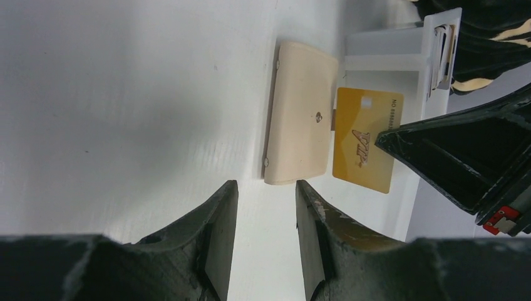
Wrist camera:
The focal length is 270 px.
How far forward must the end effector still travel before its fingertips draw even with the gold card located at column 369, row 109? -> 0.082m
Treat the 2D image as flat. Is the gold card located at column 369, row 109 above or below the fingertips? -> Above
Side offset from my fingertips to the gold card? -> Right 0.082m
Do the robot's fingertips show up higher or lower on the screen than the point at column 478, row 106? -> Lower
